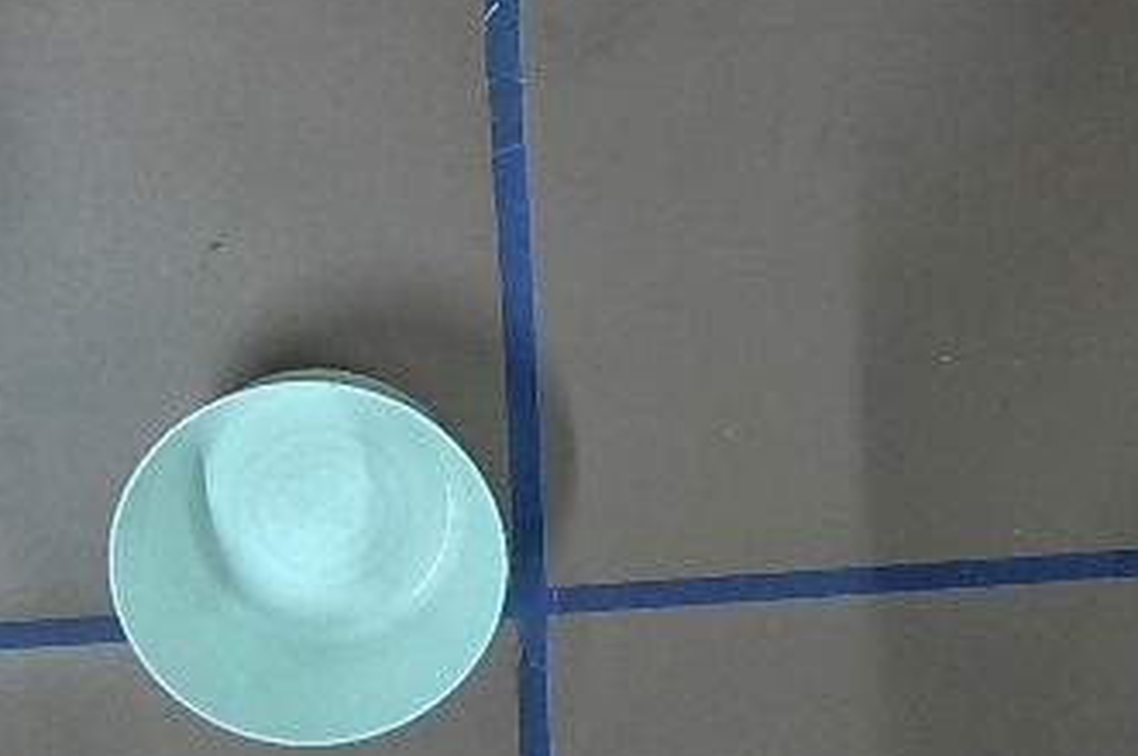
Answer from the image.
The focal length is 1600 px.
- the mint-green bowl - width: 11.7 cm
